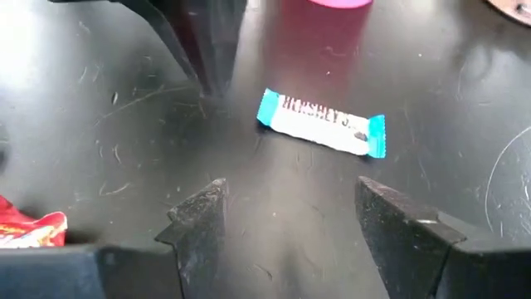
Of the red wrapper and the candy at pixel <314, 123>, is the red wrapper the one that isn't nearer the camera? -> No
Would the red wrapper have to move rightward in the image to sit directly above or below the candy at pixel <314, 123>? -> Yes
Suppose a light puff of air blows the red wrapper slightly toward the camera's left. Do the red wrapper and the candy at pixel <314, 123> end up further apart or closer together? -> Further apart
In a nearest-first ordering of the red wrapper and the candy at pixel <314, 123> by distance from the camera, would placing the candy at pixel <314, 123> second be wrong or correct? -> Correct
